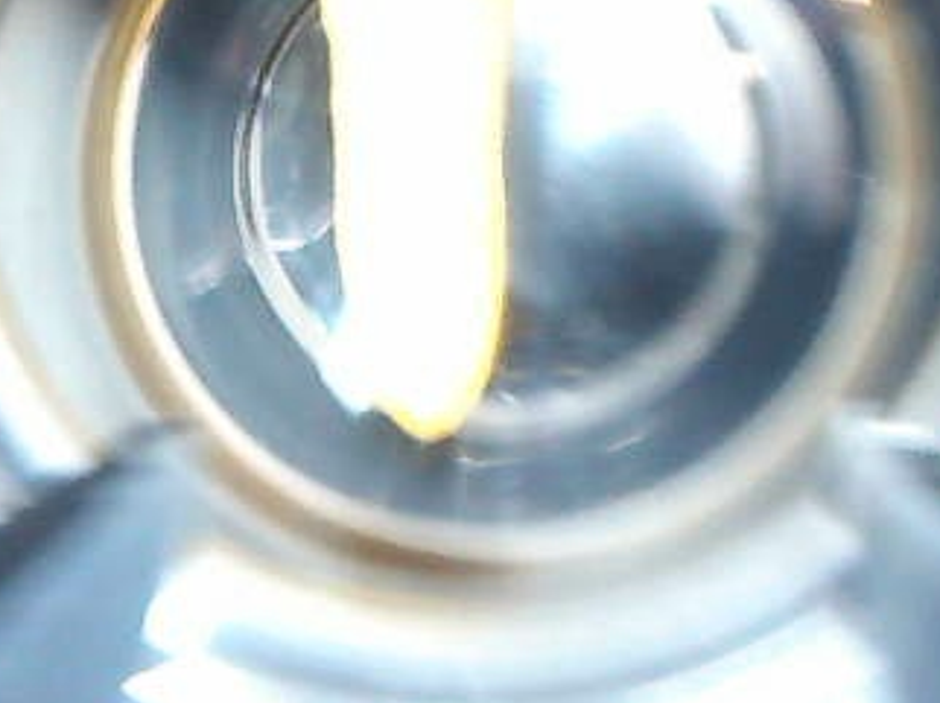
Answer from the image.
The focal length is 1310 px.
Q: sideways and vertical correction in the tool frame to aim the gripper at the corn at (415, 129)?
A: Left: 1.1 inches; down: 0.9 inches
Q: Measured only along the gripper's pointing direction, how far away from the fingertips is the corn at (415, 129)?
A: Roughly 7.1 inches
